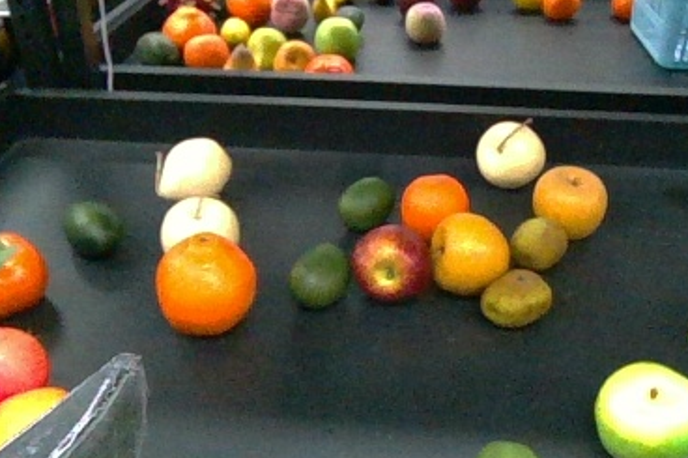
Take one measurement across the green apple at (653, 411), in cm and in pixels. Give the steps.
Real size ≈ 8.5 cm
Endpoints: (611, 454), (687, 379)
Size in the image = √((687 − 611)² + (454 − 379)²) = 107 px
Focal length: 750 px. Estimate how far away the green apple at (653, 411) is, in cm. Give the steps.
Distance from the camera = focal length × real size / size in the image = 750 × 8.5 / 107 = 59.6 cm
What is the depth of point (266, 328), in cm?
74.0
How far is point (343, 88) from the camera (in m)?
1.15
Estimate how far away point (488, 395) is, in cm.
66.6
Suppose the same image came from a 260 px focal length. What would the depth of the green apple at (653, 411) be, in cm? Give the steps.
Distance from the camera = focal length × real size / size in the image = 260 × 8.5 / 107 = 20.7 cm
